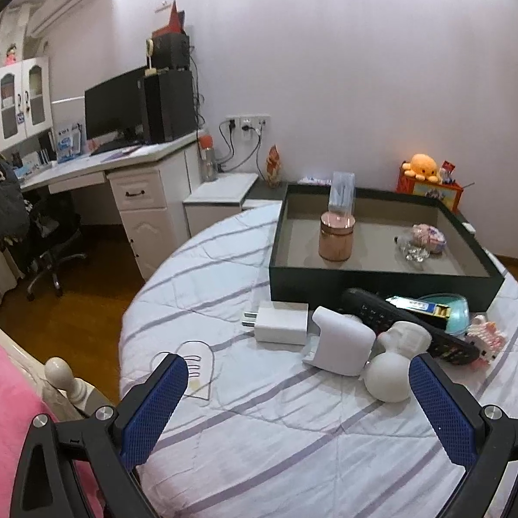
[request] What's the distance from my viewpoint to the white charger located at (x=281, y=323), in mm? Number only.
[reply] 247
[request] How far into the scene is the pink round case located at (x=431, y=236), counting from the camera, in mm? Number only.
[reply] 365
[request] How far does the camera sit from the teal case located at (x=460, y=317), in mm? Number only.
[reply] 234
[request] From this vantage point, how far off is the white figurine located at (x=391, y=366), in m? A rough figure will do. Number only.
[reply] 0.20
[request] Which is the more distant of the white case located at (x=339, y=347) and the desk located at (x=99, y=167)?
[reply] desk
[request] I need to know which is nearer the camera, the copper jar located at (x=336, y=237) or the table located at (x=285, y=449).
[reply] table
